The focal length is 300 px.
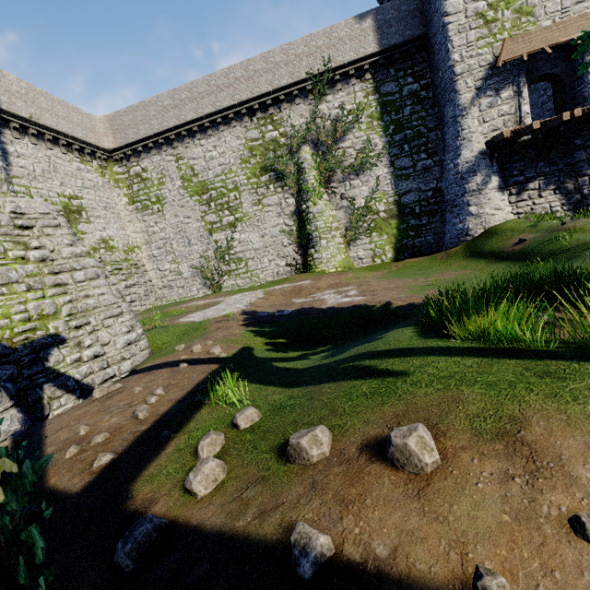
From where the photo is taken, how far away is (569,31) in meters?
15.3

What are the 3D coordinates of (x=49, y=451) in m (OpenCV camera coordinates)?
(-3.33, 2.12, 4.00)

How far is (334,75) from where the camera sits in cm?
2022

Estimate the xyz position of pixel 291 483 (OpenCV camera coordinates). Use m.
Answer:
(-0.02, 1.29, 2.02)

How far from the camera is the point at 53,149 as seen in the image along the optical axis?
1933cm

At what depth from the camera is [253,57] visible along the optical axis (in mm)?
20812

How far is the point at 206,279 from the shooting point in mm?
24547

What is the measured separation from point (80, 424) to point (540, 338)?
6359mm

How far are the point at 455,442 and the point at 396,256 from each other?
847 inches

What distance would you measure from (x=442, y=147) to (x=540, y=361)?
73.1 ft

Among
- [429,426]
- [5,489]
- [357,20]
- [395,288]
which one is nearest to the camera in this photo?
[5,489]

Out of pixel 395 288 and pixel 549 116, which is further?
pixel 549 116

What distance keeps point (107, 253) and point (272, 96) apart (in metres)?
16.6

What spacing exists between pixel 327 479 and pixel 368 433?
0.46m

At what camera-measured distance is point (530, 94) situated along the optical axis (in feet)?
73.7

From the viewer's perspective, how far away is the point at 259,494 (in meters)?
2.06

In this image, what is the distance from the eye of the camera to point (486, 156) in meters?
17.1

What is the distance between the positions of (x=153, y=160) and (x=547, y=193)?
27413 mm

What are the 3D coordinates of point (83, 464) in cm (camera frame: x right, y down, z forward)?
(-245, 196, 342)

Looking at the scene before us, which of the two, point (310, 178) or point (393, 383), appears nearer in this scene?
point (393, 383)

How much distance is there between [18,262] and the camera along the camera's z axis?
7.67 metres

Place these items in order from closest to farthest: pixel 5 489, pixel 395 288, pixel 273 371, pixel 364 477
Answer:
1. pixel 5 489
2. pixel 364 477
3. pixel 273 371
4. pixel 395 288

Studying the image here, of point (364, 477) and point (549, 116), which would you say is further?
point (549, 116)
